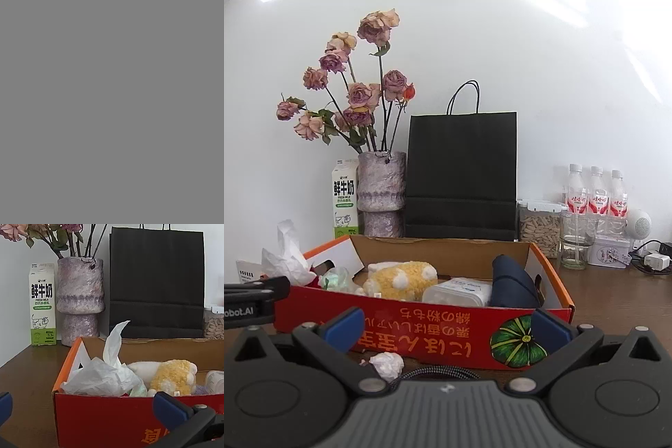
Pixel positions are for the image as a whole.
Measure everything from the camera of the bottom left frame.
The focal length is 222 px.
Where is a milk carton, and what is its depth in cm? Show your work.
Pixel: (43, 306)
Edges: (29, 304), (54, 304)
Size in pixels = 54 - 29 = 25 px
True size ≈ 7.2 cm
Distance = focal length · true size / size in pixels = 222 · 7.2 / 25 = 63.9 cm
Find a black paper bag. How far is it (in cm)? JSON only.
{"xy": [156, 283], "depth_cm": 54.4}
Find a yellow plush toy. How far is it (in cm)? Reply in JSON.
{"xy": [174, 378], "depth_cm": 25.4}
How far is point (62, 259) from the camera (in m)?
0.559
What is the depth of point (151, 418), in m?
0.195
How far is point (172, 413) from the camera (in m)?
0.108
